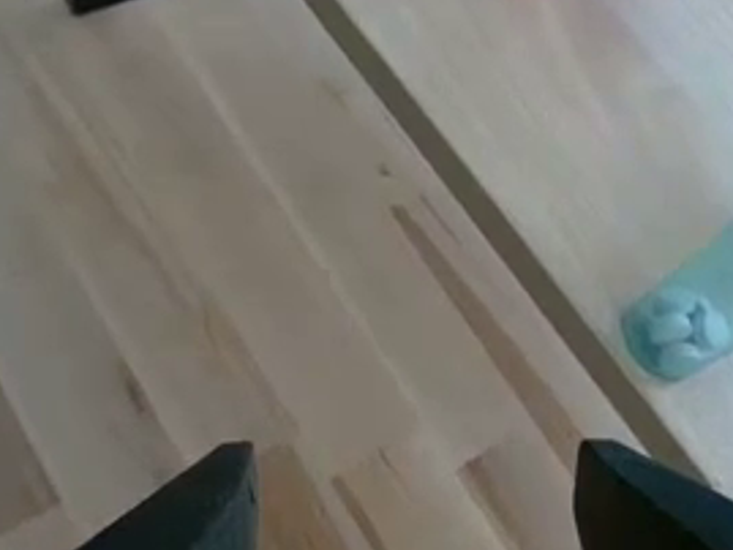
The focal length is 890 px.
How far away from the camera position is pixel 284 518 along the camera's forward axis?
0.321m

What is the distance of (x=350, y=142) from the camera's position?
40.8cm

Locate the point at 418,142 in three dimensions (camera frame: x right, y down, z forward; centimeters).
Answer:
(1.4, -3.5, 23.8)

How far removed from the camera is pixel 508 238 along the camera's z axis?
0.737ft

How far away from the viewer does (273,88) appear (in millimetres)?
409

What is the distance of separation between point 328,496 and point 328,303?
0.081 m

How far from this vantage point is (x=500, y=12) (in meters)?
0.256

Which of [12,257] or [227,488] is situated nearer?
[227,488]

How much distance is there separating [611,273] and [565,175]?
0.029 m

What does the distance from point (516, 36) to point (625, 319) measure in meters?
0.089

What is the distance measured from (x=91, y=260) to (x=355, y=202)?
117mm

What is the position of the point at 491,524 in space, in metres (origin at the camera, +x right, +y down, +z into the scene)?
(0.049, 0.099, 0.344)

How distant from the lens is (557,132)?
24.0 centimetres

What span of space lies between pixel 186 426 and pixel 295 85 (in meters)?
0.172

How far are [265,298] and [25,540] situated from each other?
0.423 ft

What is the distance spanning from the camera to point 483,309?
0.388 m

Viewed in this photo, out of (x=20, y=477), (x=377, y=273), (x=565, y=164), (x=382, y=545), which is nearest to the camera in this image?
(x=565, y=164)

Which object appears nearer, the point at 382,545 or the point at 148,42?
the point at 382,545

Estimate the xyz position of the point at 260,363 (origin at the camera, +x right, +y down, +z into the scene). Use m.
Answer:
(-0.042, 0.035, 0.346)

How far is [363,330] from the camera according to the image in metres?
0.366

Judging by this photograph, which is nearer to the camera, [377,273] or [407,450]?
[407,450]

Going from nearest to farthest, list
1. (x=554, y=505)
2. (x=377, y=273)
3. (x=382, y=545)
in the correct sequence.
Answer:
1. (x=382, y=545)
2. (x=554, y=505)
3. (x=377, y=273)

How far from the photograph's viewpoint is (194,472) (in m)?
0.095
